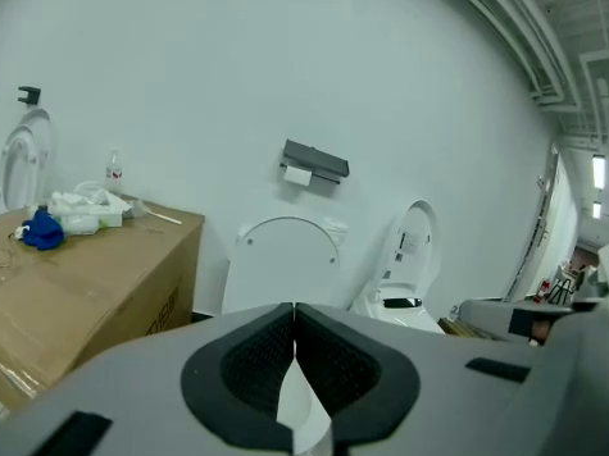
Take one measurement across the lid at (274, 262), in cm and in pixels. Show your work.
Actual size ≈ 35.3 cm
Edge pixels: (229, 267), (338, 256)
Size in the image = √((338 − 229)² + (267 − 256)²) = 110 px
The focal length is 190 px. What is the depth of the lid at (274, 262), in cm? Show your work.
Depth = focal length × actual size ÷ size in the image = 190 × 35.3 ÷ 110 = 61.0 cm
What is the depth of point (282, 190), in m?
0.850
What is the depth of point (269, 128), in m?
0.776
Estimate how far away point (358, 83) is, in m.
0.772
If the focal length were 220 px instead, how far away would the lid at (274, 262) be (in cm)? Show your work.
Depth = focal length × actual size ÷ size in the image = 220 × 35.3 ÷ 110 = 70.6 cm
